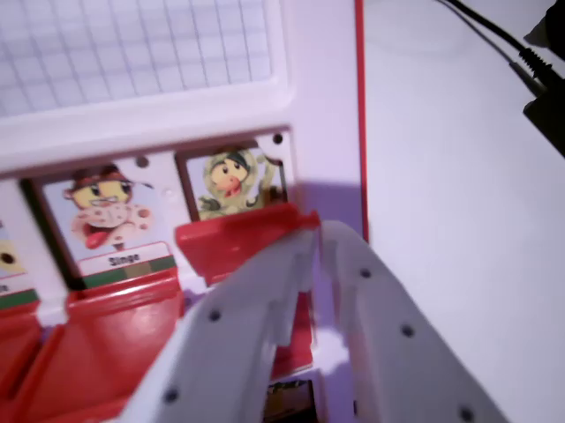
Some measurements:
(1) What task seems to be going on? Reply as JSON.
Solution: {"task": "moving a red flap on a game board"}
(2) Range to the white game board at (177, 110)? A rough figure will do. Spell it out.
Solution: sixty-six millimetres
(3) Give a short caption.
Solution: Gripper at a red flap on a character-card game
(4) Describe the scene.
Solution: A gripper reaches over a white game board with red flaps and cartoon character cards, close to one of the flaps. A gridded white area is at the top of the board. The board rests on a white surface, with a black cable at the upper right.
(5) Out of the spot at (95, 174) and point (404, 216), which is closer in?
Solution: the spot at (95, 174)
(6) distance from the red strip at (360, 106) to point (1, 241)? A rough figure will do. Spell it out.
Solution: ninety millimetres
